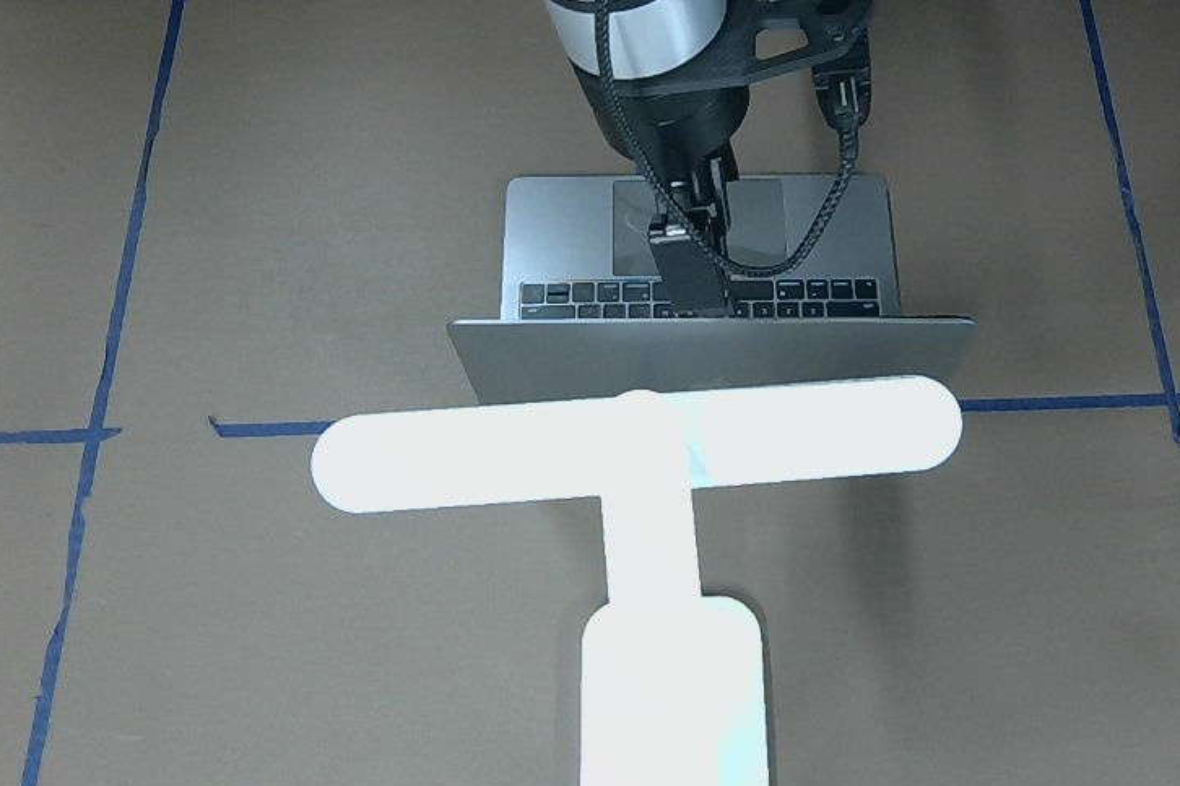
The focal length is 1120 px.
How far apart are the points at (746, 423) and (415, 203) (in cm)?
50.6
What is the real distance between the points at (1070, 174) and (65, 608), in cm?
81.9
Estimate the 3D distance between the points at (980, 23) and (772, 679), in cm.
58.7
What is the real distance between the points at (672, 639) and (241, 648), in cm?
45.4
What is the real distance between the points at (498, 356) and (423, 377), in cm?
20.6
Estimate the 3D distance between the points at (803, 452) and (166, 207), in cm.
63.9
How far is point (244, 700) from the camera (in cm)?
74.8
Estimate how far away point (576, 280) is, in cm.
86.7
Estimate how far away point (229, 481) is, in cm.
80.6
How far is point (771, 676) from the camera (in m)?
0.76
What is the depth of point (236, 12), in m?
0.97
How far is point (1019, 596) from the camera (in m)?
0.79
